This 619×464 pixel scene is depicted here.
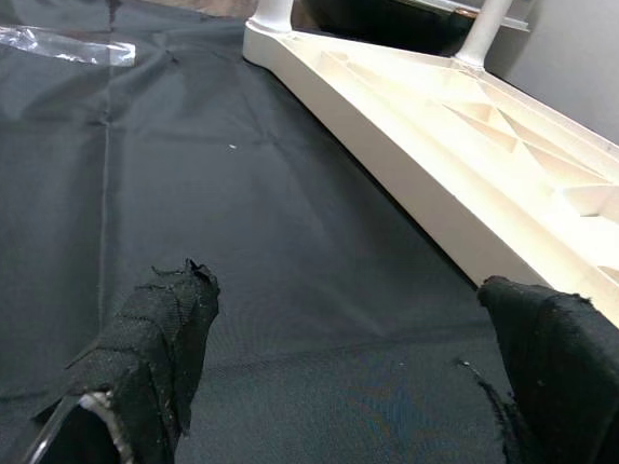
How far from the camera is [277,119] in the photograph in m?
0.41

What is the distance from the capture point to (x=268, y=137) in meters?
0.37

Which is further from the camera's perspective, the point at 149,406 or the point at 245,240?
the point at 245,240

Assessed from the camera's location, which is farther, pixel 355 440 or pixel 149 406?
pixel 355 440

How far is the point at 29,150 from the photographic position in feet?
0.89

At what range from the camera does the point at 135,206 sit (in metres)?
0.26

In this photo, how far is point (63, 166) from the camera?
0.27 metres

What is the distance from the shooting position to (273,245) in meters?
0.26

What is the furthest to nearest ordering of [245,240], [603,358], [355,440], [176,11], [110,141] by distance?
[176,11] > [110,141] > [245,240] > [355,440] > [603,358]

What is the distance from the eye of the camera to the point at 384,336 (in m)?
0.23

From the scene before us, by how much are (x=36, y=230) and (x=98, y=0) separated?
0.45 meters

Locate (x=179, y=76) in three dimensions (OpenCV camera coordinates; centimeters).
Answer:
(-12.3, -14.9, 42.2)

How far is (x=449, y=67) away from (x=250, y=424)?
62.8cm

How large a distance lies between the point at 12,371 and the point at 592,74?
835mm

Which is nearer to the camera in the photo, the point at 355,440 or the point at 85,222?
the point at 355,440

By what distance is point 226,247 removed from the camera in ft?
0.82

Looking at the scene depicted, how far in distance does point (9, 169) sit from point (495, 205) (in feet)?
1.01

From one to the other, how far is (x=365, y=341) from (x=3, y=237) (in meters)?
0.18

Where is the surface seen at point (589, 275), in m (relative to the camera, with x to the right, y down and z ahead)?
(0.171, 0.027, 0.261)

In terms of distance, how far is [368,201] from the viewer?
0.33 m

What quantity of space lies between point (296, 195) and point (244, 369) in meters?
0.15

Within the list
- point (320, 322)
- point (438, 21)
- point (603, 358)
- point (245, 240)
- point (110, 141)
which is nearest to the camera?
point (603, 358)

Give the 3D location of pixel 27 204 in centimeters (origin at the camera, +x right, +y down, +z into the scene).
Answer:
(-14.8, -1.5, 23.6)
